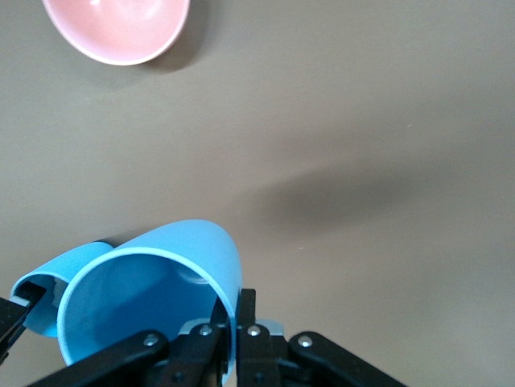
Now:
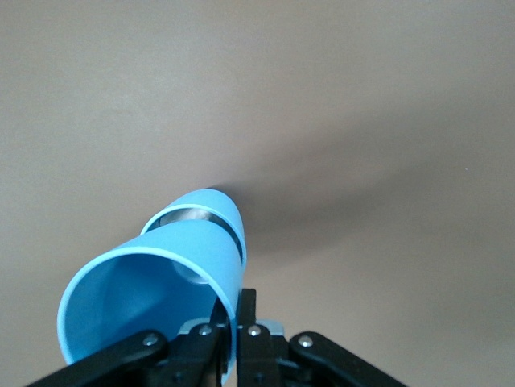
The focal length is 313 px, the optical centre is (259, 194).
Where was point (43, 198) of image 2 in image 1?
out of view
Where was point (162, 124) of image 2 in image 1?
[64, 192]
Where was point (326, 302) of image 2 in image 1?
hidden
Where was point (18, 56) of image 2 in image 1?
out of view
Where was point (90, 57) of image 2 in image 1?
[8, 139]
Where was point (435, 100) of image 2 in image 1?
[275, 196]
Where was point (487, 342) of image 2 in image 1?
hidden
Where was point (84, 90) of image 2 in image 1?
[3, 162]
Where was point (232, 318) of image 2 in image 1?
on the gripper
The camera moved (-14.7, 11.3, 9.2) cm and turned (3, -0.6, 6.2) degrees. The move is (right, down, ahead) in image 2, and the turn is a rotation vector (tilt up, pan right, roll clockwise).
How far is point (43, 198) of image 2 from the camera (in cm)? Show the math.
Same point in image 1: out of view, so can't triangulate
Estimated depth ≈ 31.5 cm
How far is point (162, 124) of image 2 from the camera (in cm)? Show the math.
Same point in image 1: (64, 192)
Lens distortion: small
Without the rotation = (64, 192) rotated by (-3, 0.6, -6.2) degrees = (70, 229)
Disparity in y = 229 − 124 = 105 px
Pixels from centre = 229 − 194 = 35 px
Depth = (focal length × move down − pixels from centre × move ahead) ÷ disparity = (313 × 11.3 − 35 × 9.2) ÷ 105 = (3536.9 − 322) ÷ 105 = 3214.9 ÷ 105 = 30.6 cm
